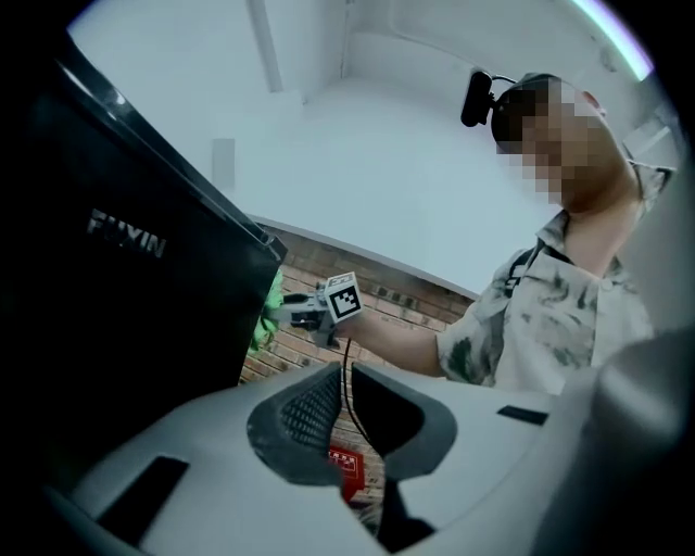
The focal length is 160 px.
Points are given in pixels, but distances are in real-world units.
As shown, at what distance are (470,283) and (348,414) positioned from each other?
0.785 m

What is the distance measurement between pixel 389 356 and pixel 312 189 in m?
0.662

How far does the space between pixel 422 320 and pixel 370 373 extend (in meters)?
0.725

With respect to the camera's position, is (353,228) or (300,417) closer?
(300,417)

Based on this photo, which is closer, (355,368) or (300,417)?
(300,417)

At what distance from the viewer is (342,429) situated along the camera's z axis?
1.968 feet

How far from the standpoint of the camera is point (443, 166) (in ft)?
2.208

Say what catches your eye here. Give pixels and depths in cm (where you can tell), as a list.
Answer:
- fridge (110, 316)
- cloth (274, 294): 29.1 cm

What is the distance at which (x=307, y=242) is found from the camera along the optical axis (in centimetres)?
76.0

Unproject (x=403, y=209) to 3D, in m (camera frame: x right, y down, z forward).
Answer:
(0.234, -0.294, 0.635)

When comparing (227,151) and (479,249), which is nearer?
(227,151)

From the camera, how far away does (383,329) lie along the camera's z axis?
349 mm

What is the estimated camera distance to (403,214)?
63.1cm

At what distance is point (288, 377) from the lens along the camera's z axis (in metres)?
0.080

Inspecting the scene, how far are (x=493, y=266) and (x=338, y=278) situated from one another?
2.483 ft

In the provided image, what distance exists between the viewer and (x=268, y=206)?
24.38 inches

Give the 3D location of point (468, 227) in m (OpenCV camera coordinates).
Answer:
(0.560, -0.239, 0.639)

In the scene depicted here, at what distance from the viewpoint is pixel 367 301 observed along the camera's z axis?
0.721 m
